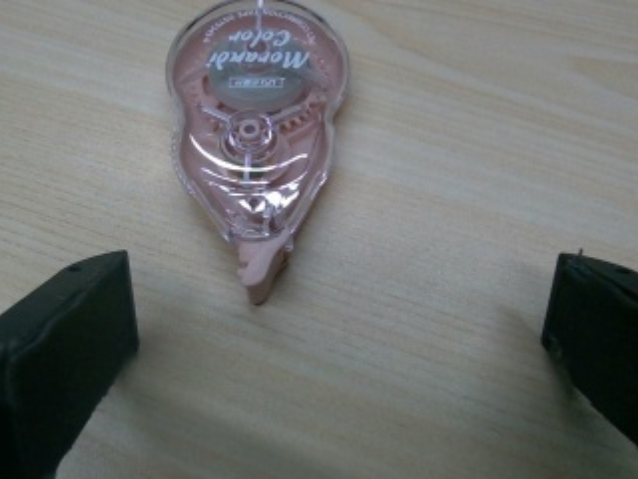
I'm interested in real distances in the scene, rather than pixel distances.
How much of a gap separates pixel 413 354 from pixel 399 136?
2.47 inches

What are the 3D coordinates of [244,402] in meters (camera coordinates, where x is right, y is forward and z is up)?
(-0.017, 0.094, -0.036)

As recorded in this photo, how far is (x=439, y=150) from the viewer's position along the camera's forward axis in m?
0.126

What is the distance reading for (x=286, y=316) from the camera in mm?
103

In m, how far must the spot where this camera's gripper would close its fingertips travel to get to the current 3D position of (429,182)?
0.036

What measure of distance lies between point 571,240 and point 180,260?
101 millimetres

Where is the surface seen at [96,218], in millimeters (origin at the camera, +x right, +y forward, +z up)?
(-59, 113, 6)

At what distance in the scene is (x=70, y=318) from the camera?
0.205 ft

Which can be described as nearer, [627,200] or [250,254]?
[250,254]

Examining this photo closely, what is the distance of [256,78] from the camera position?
0.115 metres

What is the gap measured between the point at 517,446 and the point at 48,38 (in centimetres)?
18.1

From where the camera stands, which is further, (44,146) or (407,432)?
(44,146)

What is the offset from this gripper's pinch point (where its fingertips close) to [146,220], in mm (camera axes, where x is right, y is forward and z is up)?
(-50, 0, 11)

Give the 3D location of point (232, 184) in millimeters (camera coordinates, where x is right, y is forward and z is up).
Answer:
(-21, 105, 13)

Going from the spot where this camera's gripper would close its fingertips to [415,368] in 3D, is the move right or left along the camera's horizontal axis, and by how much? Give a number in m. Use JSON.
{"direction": "right", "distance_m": 0.018}

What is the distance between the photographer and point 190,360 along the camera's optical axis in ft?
0.321

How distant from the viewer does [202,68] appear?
117 mm

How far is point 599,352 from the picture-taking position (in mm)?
75

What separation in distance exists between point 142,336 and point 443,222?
0.265ft

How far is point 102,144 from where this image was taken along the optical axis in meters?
0.123

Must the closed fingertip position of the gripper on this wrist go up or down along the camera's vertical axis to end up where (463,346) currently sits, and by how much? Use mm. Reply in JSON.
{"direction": "down", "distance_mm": 18}

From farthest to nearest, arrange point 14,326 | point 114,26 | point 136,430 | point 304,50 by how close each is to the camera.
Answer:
point 114,26 → point 304,50 → point 136,430 → point 14,326

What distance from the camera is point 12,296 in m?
0.102

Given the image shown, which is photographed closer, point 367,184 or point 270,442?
point 270,442

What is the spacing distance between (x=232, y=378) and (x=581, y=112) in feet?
0.417

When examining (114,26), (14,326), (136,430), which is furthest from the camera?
(114,26)

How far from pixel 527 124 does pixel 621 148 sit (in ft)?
0.089
